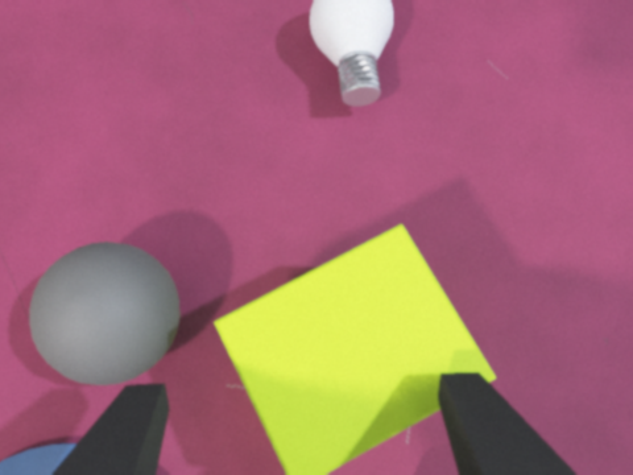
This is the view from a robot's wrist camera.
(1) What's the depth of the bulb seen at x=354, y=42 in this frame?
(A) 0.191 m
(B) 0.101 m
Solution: A
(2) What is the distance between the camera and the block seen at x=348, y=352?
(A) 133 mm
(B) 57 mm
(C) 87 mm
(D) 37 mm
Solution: A
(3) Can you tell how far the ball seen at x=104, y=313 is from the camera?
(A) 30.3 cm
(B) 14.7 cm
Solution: B
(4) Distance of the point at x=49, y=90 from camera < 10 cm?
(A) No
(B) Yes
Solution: A
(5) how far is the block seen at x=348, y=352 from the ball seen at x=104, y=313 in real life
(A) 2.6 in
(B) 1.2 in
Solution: A
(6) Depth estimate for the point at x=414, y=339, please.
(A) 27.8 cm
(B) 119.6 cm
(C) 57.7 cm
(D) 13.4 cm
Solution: D
